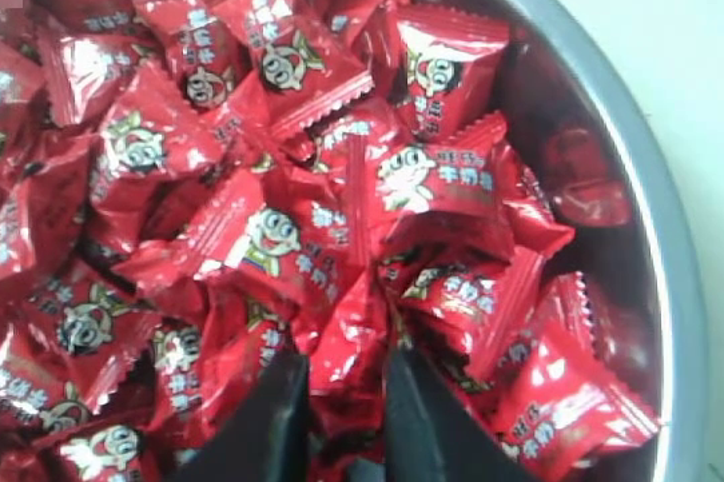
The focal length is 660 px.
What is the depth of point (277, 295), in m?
0.14
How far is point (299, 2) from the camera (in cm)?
16.3
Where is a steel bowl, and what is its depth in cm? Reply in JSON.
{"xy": [560, 82], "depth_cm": 14.8}
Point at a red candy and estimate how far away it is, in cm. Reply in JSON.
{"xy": [453, 48], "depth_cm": 16.0}
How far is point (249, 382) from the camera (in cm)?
14.0
